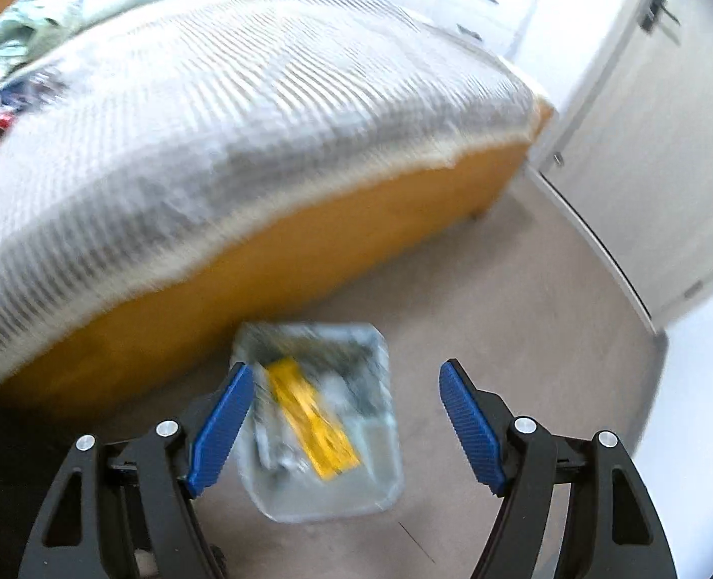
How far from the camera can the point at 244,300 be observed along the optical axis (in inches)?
16.18

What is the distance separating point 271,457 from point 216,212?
37.6 centimetres

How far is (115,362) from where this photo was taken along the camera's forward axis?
310 millimetres

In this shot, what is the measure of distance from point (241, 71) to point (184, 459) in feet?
1.155

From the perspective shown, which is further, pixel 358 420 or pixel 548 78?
pixel 548 78

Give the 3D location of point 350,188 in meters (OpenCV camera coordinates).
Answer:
(-0.006, -0.112, 0.330)

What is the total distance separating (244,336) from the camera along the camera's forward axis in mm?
407

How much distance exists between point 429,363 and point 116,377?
1.907 ft

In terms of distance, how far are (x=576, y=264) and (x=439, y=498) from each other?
2.859 ft

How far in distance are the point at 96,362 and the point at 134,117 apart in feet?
0.961

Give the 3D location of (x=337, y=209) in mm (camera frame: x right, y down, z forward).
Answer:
(-22, -93, 356)

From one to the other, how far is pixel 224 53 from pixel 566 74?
3.572 ft

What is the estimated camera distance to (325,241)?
16.17 inches

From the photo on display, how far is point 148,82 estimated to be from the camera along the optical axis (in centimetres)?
23.2

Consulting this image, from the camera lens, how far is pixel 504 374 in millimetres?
640

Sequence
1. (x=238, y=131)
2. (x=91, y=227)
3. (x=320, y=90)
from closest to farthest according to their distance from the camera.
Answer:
(x=91, y=227) → (x=238, y=131) → (x=320, y=90)

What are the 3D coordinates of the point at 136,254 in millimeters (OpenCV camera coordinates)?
(-182, -28, 209)

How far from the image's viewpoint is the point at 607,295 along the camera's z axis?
2.796ft

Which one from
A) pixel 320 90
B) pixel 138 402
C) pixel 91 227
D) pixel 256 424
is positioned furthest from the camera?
pixel 138 402

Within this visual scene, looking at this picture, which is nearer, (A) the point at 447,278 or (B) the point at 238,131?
(B) the point at 238,131

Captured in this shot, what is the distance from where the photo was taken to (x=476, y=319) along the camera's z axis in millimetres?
698

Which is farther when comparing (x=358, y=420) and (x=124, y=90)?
(x=358, y=420)

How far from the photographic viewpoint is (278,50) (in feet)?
1.009
